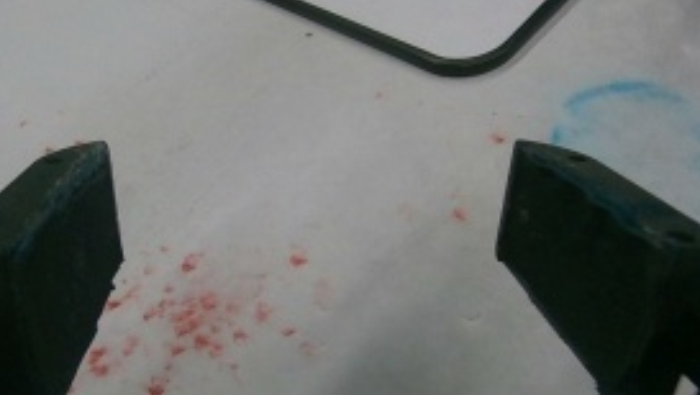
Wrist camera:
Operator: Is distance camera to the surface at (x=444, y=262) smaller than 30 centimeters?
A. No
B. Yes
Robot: B. Yes
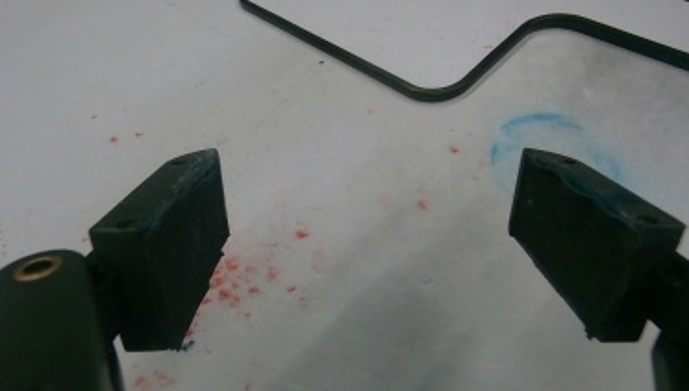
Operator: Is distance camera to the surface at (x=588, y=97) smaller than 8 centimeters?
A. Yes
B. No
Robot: B. No
